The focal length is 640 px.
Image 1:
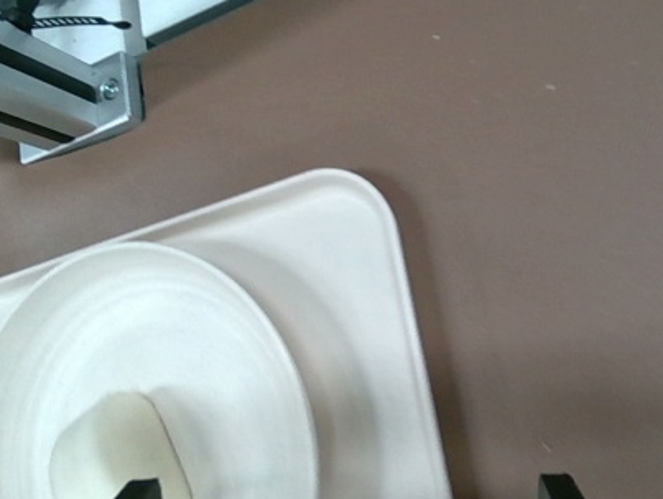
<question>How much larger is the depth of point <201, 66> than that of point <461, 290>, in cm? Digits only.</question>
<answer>7.9</answer>
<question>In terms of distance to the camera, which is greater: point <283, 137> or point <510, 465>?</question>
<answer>point <283, 137></answer>
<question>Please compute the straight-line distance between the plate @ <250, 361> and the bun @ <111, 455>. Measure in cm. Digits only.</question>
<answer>6.8</answer>
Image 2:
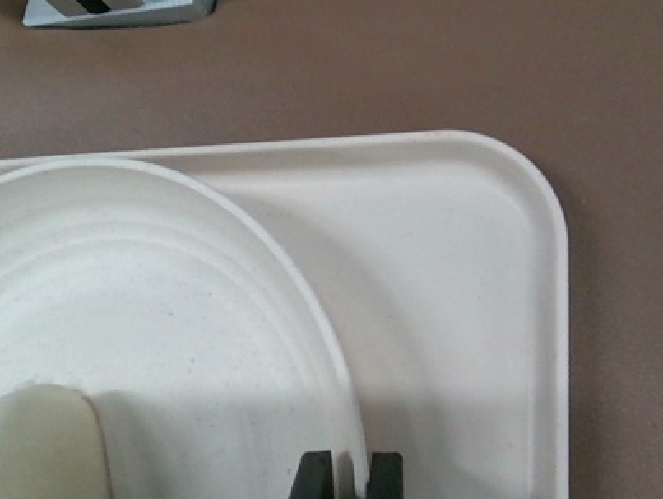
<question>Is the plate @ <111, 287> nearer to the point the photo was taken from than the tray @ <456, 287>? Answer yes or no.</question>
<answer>no</answer>
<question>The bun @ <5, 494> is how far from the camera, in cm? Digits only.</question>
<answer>15.7</answer>
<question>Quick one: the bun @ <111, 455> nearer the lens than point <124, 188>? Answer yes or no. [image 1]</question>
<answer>yes</answer>
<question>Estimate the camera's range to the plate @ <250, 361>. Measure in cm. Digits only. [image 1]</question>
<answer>29.0</answer>
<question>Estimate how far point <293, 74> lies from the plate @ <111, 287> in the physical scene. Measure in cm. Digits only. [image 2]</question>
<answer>9.2</answer>
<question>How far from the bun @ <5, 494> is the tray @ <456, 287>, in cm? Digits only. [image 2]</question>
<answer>12.3</answer>
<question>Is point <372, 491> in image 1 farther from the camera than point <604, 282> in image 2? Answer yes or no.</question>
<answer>yes</answer>
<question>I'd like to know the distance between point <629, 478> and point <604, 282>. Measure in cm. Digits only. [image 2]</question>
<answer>5.0</answer>
